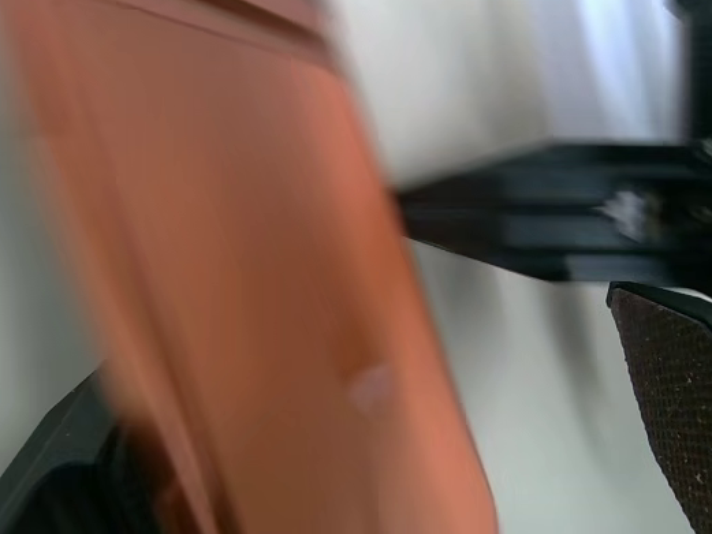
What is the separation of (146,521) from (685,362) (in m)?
0.07

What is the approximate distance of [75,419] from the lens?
6.7cm

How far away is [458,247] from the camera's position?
11.9 cm

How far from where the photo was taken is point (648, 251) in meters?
0.12

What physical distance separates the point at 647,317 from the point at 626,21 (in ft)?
0.67

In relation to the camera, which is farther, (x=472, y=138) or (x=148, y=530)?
(x=472, y=138)

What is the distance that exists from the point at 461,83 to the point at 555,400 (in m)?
0.10

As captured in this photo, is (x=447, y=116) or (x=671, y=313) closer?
(x=671, y=313)

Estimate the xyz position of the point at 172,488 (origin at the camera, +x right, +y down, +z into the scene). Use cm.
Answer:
(-2.2, 2.7, 6.7)

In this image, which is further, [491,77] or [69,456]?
[491,77]

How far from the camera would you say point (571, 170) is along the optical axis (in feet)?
0.38

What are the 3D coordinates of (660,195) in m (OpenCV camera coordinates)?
(0.073, -0.017, 0.125)

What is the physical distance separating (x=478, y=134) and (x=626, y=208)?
2.32 inches

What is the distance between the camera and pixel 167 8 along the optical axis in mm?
80

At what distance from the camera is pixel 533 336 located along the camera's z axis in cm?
16.4

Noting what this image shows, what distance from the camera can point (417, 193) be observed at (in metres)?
0.12

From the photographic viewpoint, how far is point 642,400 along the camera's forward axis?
0.09m

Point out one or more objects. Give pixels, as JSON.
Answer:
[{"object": "phone", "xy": [257, 292]}]
